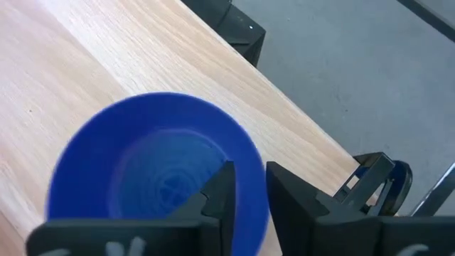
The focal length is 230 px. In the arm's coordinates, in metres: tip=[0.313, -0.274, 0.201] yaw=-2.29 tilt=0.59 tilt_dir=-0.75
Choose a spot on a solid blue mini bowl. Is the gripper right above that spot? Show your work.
Solid blue mini bowl: pixel (142, 171)
Where the gripper would land: (240, 173)
Error right in the picture ≈ -0.064 m
Error up in the picture ≈ 0.000 m
Picture right, in the arm's axes = (cos(yaw), sin(yaw)) = (cos(-2.29), sin(-2.29)) = (-0.659, -0.752)
Picture up, in the arm's axes = (-sin(yaw), cos(yaw)) = (0.752, -0.659)
Move = error right · picture right + error up · picture up = -0.064 · (-0.659, -0.752) + 0.000 · (0.752, -0.659) = (0.042, 0.048) m
Target = tip + move = (0.313, -0.274) + (0.042, 0.048) = (0.355, -0.226) m
Length of the move = √(0.042² + 0.048²) = 0.064 m
Lined up (within 0.02 m)? 0.064 ≥ 0.02, so no
